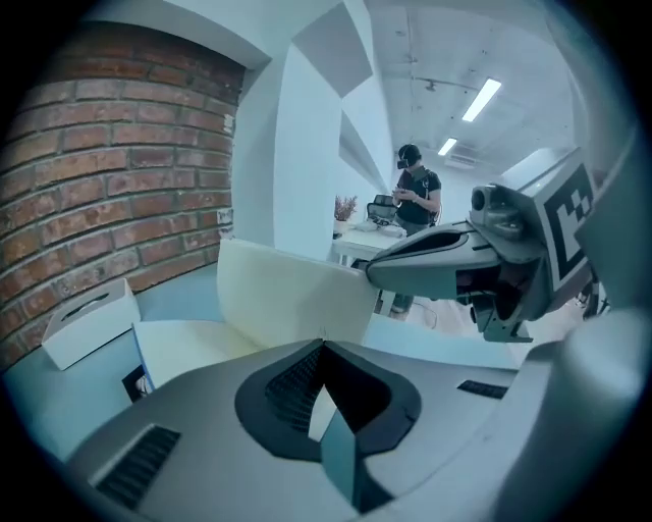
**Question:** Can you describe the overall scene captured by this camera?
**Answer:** A wide, round-edged view shows a gripper in the foreground and another robotic arm on the right, with pale panels and a white box on a light surface. A brick wall is on the left. In the background, a person wearing a headset stands near a white table in a bright room.

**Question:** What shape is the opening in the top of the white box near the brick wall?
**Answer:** A long, narrow oval

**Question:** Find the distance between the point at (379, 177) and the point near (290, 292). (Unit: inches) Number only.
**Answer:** 112.3

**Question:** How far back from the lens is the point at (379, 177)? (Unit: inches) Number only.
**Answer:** 94.3

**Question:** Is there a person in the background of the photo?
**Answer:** Yes, a person is standing in the background.

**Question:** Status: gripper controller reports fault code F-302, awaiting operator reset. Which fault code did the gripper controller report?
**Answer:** F-302

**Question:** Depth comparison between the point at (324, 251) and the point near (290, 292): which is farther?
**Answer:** point at (324, 251)

